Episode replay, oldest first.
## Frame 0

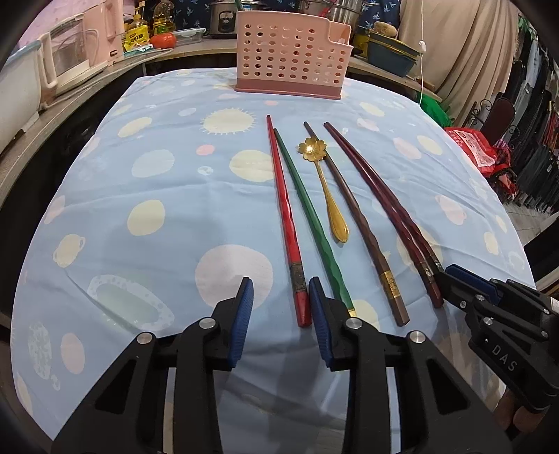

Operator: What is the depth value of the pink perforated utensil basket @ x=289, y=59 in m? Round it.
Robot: About 0.26 m.
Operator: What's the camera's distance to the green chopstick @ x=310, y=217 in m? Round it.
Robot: About 0.16 m.
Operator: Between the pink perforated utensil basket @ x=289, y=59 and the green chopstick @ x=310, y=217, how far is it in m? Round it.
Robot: About 0.27 m.
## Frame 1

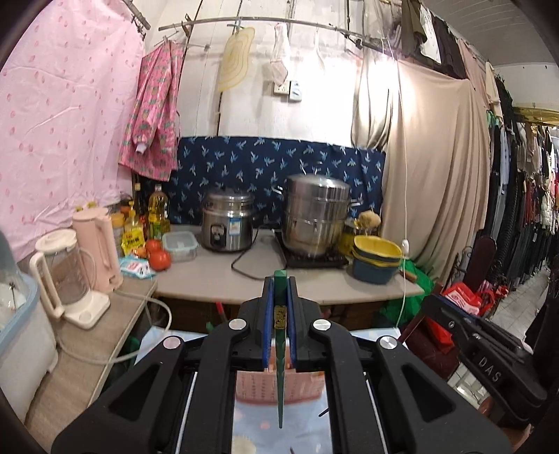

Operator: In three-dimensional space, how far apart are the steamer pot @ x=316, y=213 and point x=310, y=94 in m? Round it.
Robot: About 0.80 m.
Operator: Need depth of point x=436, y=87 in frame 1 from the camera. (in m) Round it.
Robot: About 0.82 m.
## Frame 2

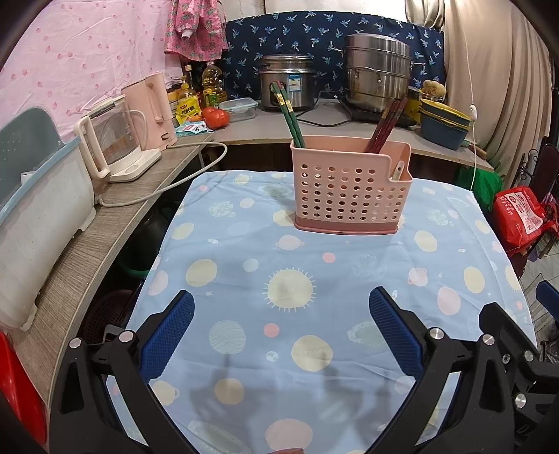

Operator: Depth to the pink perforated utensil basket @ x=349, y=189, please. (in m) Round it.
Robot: About 0.30 m.
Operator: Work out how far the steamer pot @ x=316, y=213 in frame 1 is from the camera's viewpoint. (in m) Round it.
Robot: About 0.82 m.
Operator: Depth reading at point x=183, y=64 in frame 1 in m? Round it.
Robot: About 0.93 m.
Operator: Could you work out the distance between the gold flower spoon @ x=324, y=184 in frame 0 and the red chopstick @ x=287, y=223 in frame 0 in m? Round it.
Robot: About 0.06 m.
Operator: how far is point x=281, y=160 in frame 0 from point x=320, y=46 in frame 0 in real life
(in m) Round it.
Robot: About 0.23 m.
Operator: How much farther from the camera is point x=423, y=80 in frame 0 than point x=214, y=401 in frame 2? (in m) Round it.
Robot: 0.45 m.
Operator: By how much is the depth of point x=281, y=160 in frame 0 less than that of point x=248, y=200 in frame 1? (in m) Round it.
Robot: 0.73 m.
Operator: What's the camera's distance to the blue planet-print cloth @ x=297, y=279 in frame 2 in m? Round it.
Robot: About 0.29 m.
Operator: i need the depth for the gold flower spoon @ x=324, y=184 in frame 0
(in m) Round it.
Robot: About 0.18 m.
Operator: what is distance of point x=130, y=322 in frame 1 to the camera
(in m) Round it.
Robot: About 0.42 m.
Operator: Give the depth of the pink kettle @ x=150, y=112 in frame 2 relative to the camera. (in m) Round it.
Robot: About 0.47 m.
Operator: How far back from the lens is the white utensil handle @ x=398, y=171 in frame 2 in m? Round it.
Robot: About 0.31 m.
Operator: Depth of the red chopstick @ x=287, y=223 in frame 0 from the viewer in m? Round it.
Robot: About 0.15 m.
